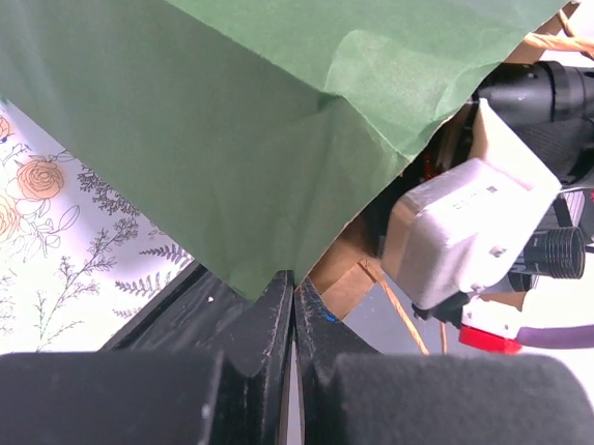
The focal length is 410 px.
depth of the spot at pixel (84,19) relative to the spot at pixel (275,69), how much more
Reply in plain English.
Along the optical axis, the spot at pixel (84,19) is offset behind the spot at pixel (275,69) by 4.1 centimeters.
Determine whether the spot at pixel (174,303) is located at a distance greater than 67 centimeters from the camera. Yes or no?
No
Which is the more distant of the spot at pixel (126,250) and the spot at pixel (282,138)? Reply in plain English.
Between the spot at pixel (126,250) and the spot at pixel (282,138), the object deeper in the scene is the spot at pixel (126,250).
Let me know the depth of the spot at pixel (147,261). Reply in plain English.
In this image, the depth of the spot at pixel (147,261) is roughly 31.3 centimeters.
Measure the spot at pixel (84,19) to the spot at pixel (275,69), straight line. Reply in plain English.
Measured point to point, the spot at pixel (84,19) and the spot at pixel (275,69) are 8.9 centimeters apart.
